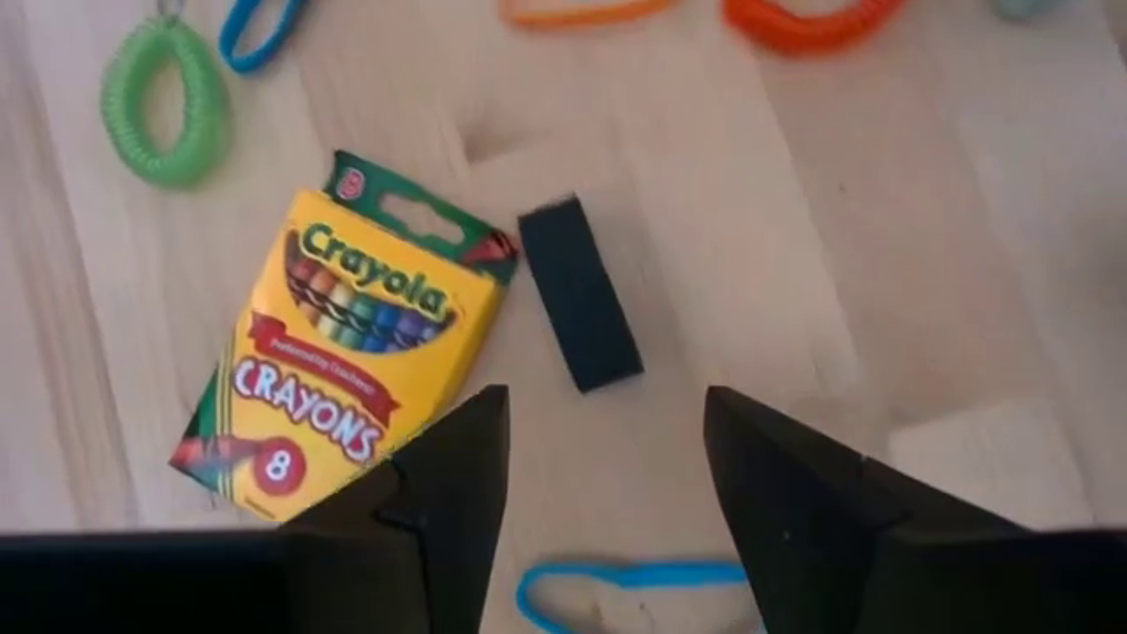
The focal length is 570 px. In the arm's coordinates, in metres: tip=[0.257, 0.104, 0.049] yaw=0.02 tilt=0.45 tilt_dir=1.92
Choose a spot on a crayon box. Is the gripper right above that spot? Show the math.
Crayon box: at (365, 317)
Going straight down, the gripper lands at: (629, 389)
Error right in the picture ≈ -0.077 m
Error up in the picture ≈ 0.021 m
Picture right, in the arm's axes = (cos(yaw), sin(yaw)) = (cos(0.02), sin(0.02)) = (1.000, 0.020)
Picture up, in the arm's axes = (-sin(yaw), cos(yaw)) = (-0.020, 1.000)
Move = error right × picture right + error up × picture up = -0.077 × (1.000, 0.020) + 0.021 × (-0.020, 1.000) = (-0.077, 0.019) m
Target = tip + move = (0.257, 0.104) + (-0.077, 0.019) = (0.180, 0.123) m
Distance to move = √((-0.077)² + 0.019²) = 0.079 m
Lined up (within 0.02 m)? 0.079 ≥ 0.02, so no
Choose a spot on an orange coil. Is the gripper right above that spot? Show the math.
Orange coil: at (819, 34)
Going straight down, the gripper lands at: (629, 389)
Error right in the picture ≈ 0.057 m
Error up in the picture ≈ 0.104 m
Picture right, in the arm's axes = (cos(yaw), sin(yaw)) = (cos(0.02), sin(0.02)) = (1.000, 0.020)
Picture up, in the arm's axes = (-sin(yaw), cos(yaw)) = (-0.020, 1.000)
Move = error right × picture right + error up × picture up = 0.057 × (1.000, 0.020) + 0.104 × (-0.020, 1.000) = (0.055, 0.105) m
Target = tip + move = (0.257, 0.104) + (0.055, 0.105) = (0.312, 0.209) m
Distance to move = √(0.055² + 0.105²) = 0.119 m
Lined up (within 0.02 m)? 0.119 ≥ 0.02, so no
